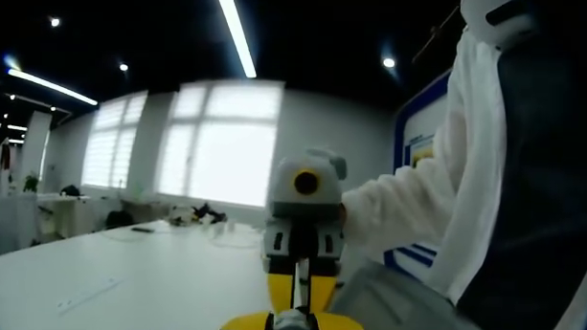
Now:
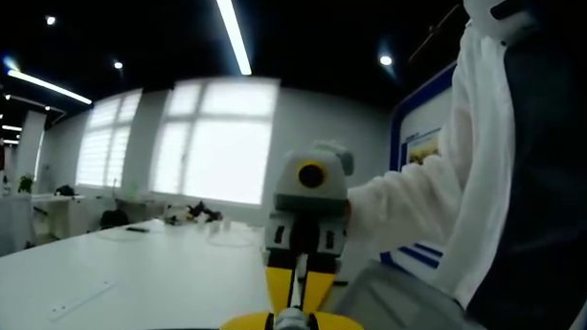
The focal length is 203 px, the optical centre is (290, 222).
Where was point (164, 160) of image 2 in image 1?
[169, 161]
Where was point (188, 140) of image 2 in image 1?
[193, 142]
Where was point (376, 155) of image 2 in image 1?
[380, 158]
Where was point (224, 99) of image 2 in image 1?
[229, 101]
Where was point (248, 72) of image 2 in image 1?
[253, 74]
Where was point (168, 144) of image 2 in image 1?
[173, 146]
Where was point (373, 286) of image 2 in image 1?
[374, 286]
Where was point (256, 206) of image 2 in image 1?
[260, 208]
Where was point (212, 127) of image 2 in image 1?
[217, 130]
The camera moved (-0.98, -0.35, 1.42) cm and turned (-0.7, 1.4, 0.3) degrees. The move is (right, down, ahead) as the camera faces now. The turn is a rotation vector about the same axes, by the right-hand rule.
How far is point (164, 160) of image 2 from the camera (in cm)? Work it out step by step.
Match in image 1: (169, 161)
Lens distortion: too large to triangulate
Depth ≈ 235.8 cm
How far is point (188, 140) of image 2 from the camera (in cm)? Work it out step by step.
Match in image 1: (193, 142)
Lens distortion: too large to triangulate
Depth ≈ 234.3 cm
